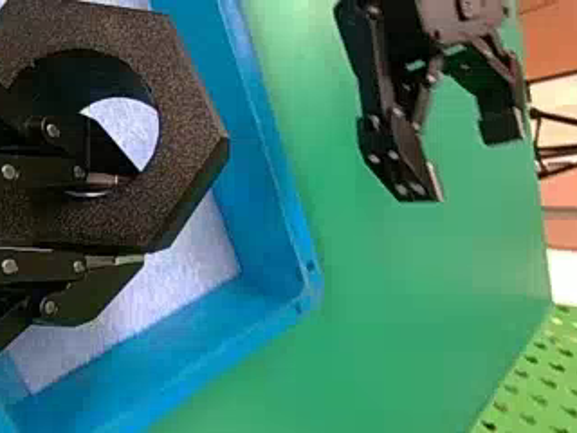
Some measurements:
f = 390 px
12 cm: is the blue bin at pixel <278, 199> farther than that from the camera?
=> Yes
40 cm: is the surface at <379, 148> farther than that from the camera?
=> No
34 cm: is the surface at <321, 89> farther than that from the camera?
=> Yes
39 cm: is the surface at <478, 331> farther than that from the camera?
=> Yes
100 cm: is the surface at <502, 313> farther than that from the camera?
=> No
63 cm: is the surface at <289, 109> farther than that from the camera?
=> No
